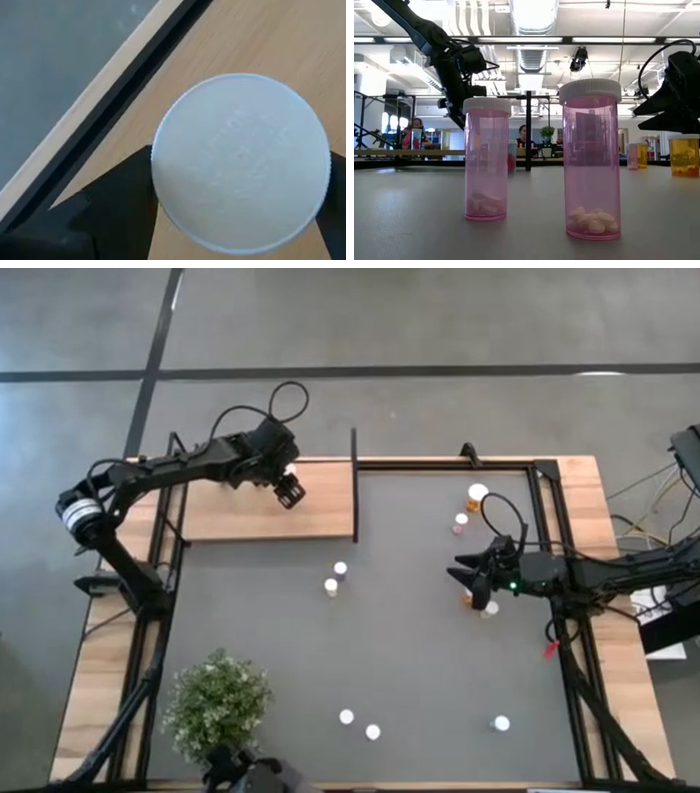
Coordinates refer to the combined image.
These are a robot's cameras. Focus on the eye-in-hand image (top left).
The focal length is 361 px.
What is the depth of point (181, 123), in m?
0.088
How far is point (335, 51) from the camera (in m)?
0.147
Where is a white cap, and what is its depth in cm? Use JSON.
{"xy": [166, 187], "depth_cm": 8.6}
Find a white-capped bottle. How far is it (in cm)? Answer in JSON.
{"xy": [240, 162], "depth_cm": 8.4}
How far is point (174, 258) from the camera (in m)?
0.152
